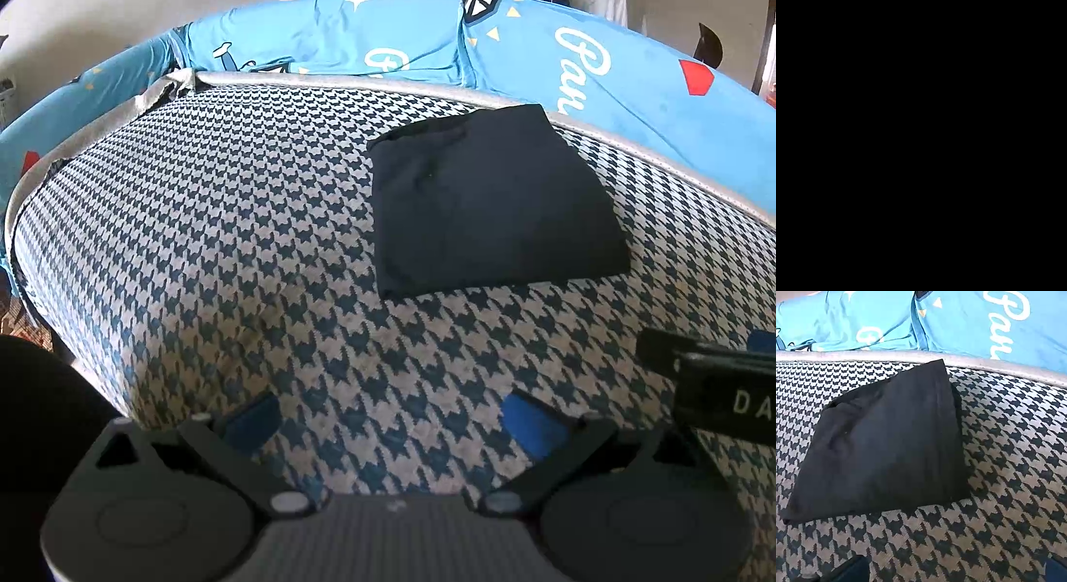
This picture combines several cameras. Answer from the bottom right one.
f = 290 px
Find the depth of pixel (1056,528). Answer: about 20.6 cm
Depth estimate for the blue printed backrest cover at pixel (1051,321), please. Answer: about 38.8 cm
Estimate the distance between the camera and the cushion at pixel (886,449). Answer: about 28.6 cm
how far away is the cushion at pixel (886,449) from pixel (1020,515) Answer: about 14.2 cm
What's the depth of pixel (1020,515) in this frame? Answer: about 22.6 cm
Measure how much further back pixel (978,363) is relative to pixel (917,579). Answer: about 26.5 cm
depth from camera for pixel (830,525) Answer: about 25.1 cm
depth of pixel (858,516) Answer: about 25.5 cm
